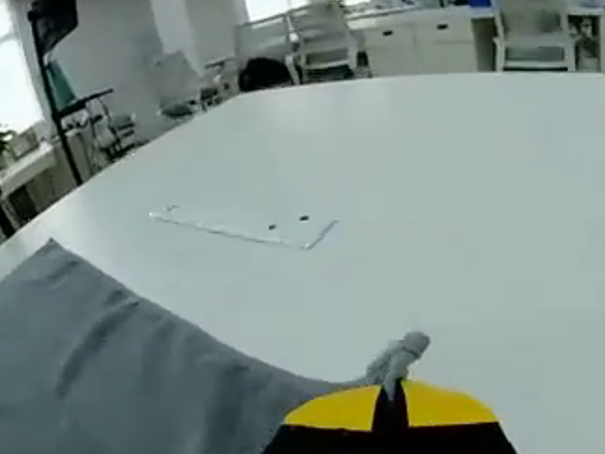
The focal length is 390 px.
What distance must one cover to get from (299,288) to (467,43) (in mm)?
2395

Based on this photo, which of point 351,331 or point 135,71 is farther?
point 135,71

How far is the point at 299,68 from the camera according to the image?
267.4 cm

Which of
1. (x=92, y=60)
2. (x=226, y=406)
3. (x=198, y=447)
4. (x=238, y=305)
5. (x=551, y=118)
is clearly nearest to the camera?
(x=198, y=447)

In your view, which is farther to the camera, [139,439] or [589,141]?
[589,141]

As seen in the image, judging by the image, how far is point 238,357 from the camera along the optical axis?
26.2cm

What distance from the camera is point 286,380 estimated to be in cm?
23.5

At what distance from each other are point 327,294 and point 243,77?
2654mm

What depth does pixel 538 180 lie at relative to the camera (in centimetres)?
33.2

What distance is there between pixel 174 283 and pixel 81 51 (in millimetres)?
5014

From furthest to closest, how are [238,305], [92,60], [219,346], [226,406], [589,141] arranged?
1. [92,60]
2. [589,141]
3. [238,305]
4. [219,346]
5. [226,406]

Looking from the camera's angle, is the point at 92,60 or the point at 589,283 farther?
the point at 92,60

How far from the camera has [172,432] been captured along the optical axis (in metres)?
0.221

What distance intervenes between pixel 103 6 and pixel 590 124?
5.441 m

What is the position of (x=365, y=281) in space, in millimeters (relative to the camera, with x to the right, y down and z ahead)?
(46, 41, 293)

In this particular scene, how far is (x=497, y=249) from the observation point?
0.895 feet

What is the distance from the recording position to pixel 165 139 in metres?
0.948

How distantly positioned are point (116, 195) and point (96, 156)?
186.4 cm

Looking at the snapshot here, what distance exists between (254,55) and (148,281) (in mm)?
2815

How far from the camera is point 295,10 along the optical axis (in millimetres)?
2678

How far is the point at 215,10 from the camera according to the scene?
4.120 meters

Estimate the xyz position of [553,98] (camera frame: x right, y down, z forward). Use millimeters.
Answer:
(383, -202, 502)

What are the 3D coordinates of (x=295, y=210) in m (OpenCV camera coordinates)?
(-0.007, -0.018, 0.421)
